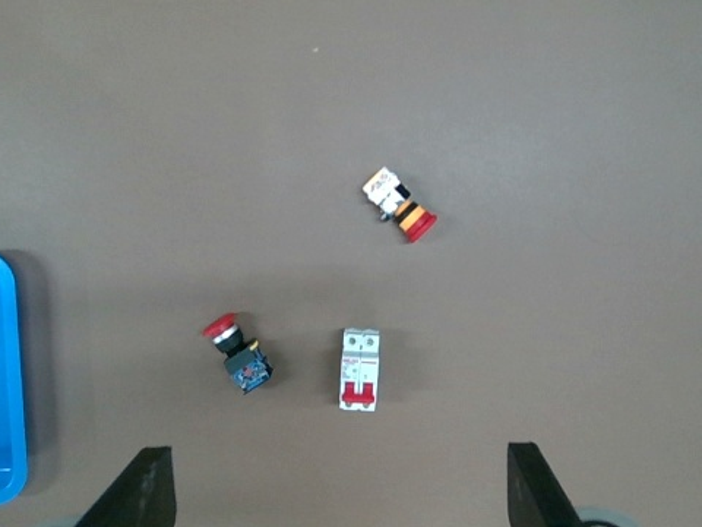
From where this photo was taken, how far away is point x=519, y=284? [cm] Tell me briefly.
59 centimetres.
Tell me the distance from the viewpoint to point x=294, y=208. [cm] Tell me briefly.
59 centimetres from the camera.
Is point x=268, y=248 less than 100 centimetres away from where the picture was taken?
yes
